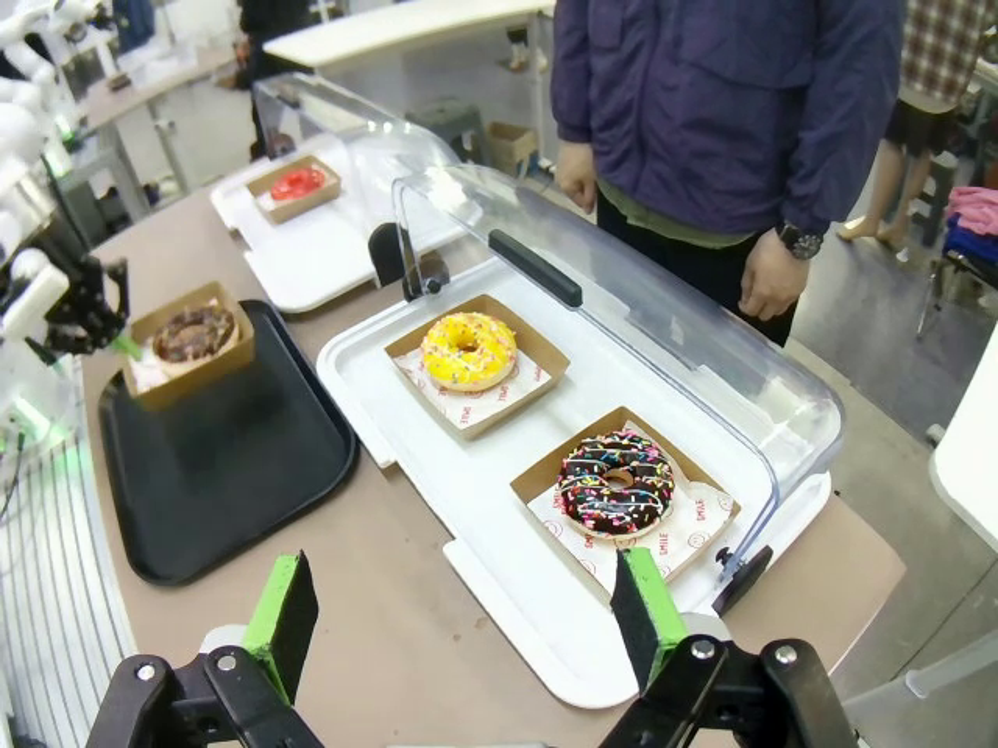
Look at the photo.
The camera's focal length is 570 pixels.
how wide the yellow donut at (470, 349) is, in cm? about 9.2 centimetres
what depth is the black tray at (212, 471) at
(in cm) about 56.3 centimetres
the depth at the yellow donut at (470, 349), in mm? about 586 millimetres
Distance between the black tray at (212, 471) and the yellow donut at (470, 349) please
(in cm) about 30.9 centimetres
